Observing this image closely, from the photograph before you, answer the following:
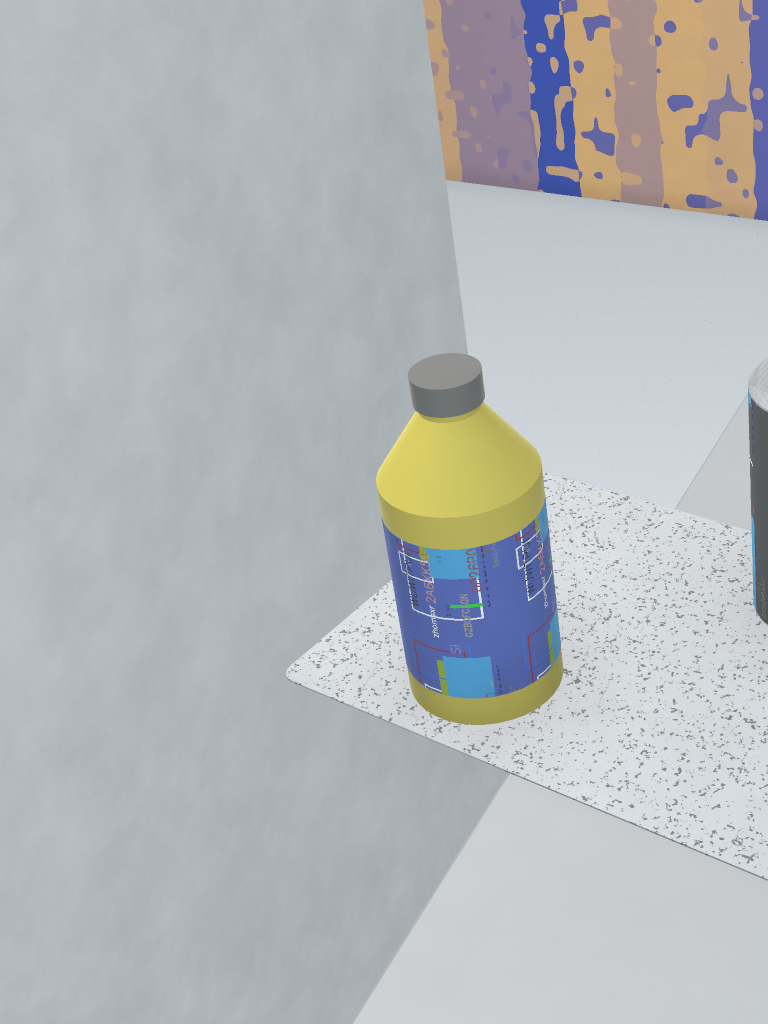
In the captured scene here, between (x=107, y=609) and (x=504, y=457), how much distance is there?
1.171 ft

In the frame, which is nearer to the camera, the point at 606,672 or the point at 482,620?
the point at 482,620

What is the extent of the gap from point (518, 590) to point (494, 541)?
0.029 metres

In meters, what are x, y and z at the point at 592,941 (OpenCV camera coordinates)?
(0.077, 0.159, 0.626)

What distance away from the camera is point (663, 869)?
0.651 metres

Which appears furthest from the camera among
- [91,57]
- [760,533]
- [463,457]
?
[91,57]

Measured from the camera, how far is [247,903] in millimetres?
1157

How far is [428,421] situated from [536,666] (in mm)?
123

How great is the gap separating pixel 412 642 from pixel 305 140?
1.496 ft

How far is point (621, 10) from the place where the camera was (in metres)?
3.169

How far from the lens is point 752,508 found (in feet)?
2.426

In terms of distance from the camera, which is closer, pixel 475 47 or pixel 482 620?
pixel 482 620

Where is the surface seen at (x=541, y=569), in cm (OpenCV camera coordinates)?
(6.6, 2.4, 71.0)

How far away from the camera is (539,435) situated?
268.9 centimetres

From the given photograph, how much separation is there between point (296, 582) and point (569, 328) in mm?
1905

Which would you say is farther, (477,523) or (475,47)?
(475,47)

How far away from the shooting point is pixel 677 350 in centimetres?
285.7

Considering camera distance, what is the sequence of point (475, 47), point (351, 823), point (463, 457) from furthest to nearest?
1. point (475, 47)
2. point (351, 823)
3. point (463, 457)

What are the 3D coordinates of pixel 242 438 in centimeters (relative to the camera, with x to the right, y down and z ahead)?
(-8.9, -4.6, 106.2)

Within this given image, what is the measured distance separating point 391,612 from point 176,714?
276 mm

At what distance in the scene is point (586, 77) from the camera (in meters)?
3.289

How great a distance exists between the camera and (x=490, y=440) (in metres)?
0.681

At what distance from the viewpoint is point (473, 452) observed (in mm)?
677
